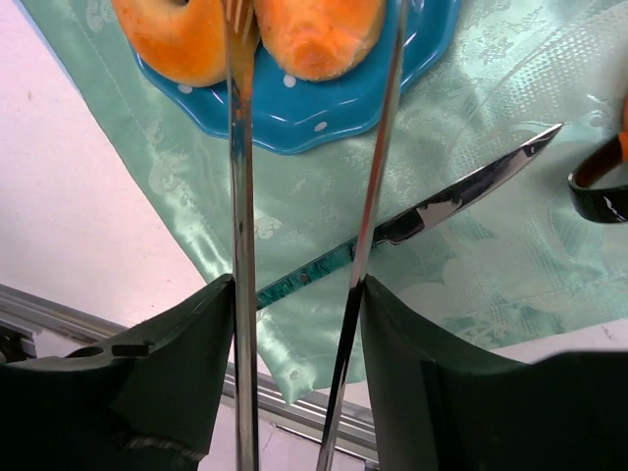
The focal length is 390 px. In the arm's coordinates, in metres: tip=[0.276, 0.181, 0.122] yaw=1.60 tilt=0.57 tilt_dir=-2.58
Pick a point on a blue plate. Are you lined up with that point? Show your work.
Blue plate: pixel (299, 115)
Spot straight below the gripper: (357, 204)
Offset right in the image ~ -0.033 m
Offset up in the image ~ 0.053 m
Image right, in the arm's axes = (cos(yaw), sin(yaw)) = (cos(1.60), sin(1.60)) = (-0.029, 1.000)
Image up, in the arm's axes = (-sin(yaw), cos(yaw)) = (-1.000, -0.029)
Move = offset right * image right + offset up * image up = -0.033 * (-0.029, 1.000) + 0.053 * (-1.000, -0.029) = (-0.052, -0.035) m
Goal = tip + move = (0.276, 0.181) + (-0.052, -0.035) = (0.224, 0.146) m
Length of the move = sqrt((-0.052)**2 + (-0.035)**2) = 0.063 m
Lined up (within 0.02 m)? 0.063 >= 0.02, so no
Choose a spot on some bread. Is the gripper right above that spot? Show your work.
Bread: pixel (317, 39)
Spot straight below the gripper: (357, 204)
Offset right in the image ~ -0.012 m
Offset up in the image ~ 0.089 m
Image right, in the arm's axes = (cos(yaw), sin(yaw)) = (cos(1.60), sin(1.60)) = (-0.029, 1.000)
Image up, in the arm's axes = (-sin(yaw), cos(yaw)) = (-1.000, -0.029)
Move = offset right * image right + offset up * image up = -0.012 * (-0.029, 1.000) + 0.089 * (-1.000, -0.029) = (-0.089, -0.015) m
Goal = tip + move = (0.276, 0.181) + (-0.089, -0.015) = (0.187, 0.166) m
Length of the move = sqrt((-0.089)**2 + (-0.015)**2) = 0.090 m
Lined up (within 0.02 m)? 0.090 >= 0.02, so no
